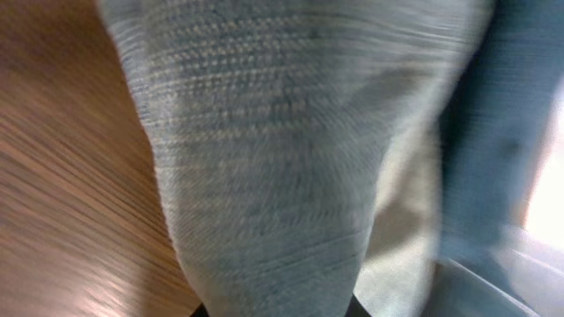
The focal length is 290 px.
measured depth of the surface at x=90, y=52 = 8.7cm
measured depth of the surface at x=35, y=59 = 8.1cm
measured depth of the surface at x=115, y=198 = 10.5cm
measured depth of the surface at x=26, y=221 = 9.2cm
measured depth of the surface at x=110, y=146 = 9.9cm
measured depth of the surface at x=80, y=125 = 9.2cm
